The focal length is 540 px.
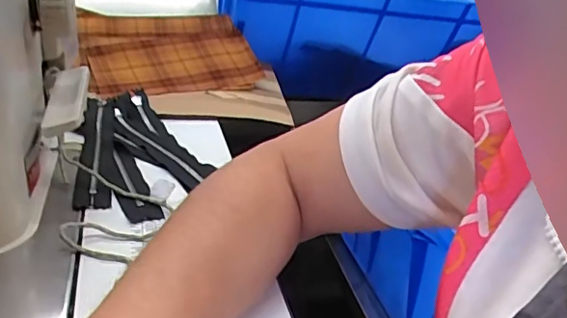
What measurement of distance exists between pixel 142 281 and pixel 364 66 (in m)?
0.58

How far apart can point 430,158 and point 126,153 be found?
0.28 meters

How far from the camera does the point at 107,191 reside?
0.41m

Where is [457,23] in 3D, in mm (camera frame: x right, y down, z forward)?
(240, -187, 744)

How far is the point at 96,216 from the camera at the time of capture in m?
0.38

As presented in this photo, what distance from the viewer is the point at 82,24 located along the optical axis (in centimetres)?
62.7

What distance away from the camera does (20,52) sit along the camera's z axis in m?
0.36

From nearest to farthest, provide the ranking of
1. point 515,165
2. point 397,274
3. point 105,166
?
point 515,165, point 105,166, point 397,274

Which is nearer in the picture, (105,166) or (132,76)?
(105,166)

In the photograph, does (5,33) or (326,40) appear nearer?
(5,33)

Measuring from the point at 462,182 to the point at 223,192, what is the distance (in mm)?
133

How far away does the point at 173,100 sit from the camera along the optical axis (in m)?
0.57

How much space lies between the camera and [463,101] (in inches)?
10.60

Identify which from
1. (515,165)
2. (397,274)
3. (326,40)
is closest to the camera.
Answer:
(515,165)

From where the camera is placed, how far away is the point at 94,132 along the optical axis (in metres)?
0.50

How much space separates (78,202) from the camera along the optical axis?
1.322 ft

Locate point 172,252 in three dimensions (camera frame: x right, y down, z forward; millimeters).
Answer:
(-57, 48, 275)

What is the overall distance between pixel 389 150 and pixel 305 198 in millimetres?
62

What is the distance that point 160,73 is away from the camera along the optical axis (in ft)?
1.98

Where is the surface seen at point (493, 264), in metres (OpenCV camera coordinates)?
(0.094, 0.047, 0.242)

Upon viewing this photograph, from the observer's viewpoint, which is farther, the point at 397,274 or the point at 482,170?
the point at 397,274

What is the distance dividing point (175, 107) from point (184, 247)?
306 mm

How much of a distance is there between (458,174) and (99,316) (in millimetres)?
189
